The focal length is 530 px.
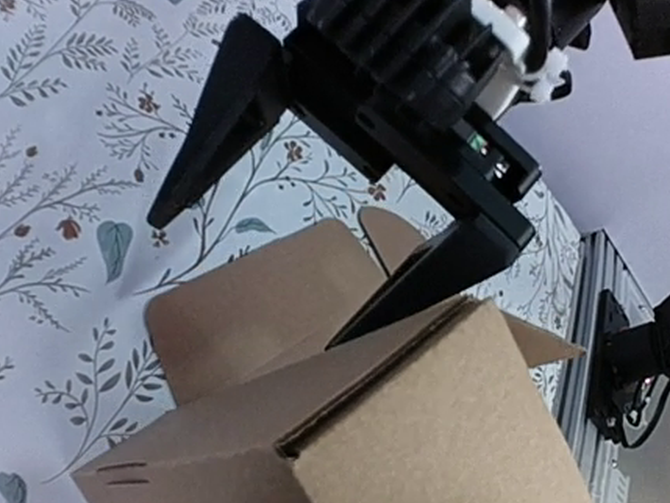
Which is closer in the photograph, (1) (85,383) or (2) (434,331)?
(2) (434,331)

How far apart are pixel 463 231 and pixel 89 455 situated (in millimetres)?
183

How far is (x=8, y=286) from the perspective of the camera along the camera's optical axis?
214mm

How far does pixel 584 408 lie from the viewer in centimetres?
48.2

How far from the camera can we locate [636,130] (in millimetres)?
584

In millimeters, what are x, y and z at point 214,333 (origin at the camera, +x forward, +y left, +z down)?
(273, 63, 42)

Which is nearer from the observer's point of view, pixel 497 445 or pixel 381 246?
pixel 497 445

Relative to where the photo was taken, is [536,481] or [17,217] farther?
[17,217]

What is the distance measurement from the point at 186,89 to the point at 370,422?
29.7 cm

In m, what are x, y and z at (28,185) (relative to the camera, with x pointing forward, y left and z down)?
(0.237, 0.153, -0.035)

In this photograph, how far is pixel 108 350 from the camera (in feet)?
0.767

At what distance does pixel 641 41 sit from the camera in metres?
0.176

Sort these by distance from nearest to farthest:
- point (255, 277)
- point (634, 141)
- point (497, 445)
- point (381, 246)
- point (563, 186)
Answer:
point (497, 445) < point (255, 277) < point (381, 246) < point (634, 141) < point (563, 186)

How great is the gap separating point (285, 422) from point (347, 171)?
32.3 cm

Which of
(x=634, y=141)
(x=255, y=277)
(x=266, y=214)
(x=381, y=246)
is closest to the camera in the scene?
(x=255, y=277)

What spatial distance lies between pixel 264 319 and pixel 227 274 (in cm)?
3.3

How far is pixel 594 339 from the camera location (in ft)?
1.783

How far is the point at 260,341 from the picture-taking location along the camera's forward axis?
28.8cm

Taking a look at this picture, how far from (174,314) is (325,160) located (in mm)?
168

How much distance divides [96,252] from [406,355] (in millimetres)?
208

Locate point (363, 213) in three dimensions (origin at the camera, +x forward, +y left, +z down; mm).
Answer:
(383, -20, -28)

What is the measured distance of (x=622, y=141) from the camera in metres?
0.601

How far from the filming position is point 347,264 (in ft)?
1.153
